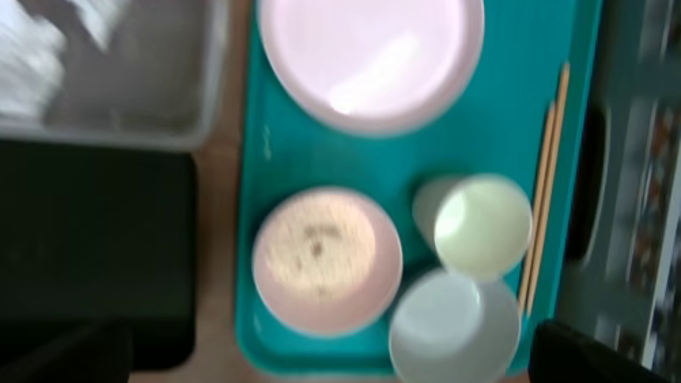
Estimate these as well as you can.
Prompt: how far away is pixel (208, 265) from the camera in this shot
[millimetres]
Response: 389 mm.

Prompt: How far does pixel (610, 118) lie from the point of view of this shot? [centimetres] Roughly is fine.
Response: 40 cm.

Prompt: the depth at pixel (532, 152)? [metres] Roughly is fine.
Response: 0.42 m.

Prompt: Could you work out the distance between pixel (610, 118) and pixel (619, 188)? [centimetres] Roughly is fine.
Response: 6 cm.

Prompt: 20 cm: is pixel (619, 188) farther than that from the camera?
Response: Yep.

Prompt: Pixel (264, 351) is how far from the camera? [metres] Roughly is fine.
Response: 0.41 m.

